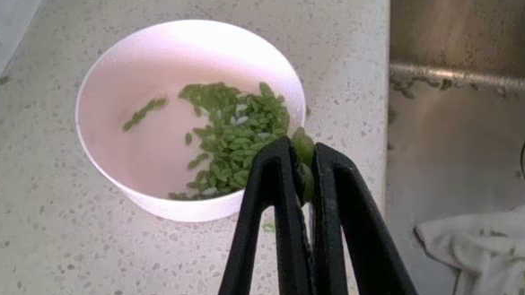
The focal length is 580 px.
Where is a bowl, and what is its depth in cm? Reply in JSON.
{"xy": [180, 52], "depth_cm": 33.4}
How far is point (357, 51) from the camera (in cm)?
37.2
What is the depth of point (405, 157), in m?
0.580
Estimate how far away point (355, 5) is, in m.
0.396
